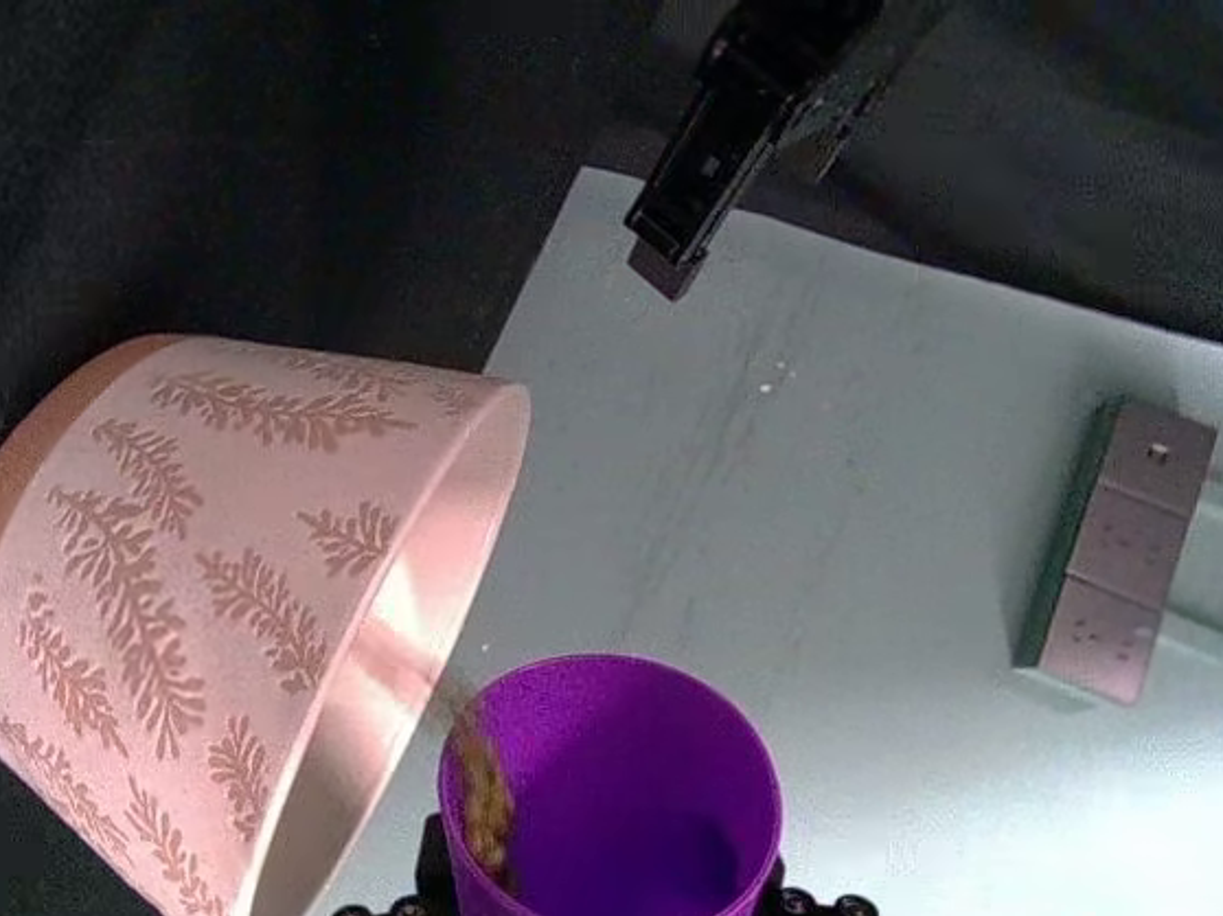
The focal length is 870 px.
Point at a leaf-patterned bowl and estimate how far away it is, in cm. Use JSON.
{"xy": [215, 559], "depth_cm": 13.7}
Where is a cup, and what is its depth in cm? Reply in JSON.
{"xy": [590, 853], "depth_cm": 16.4}
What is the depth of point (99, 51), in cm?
13.9
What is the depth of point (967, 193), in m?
0.730
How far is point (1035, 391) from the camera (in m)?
0.801
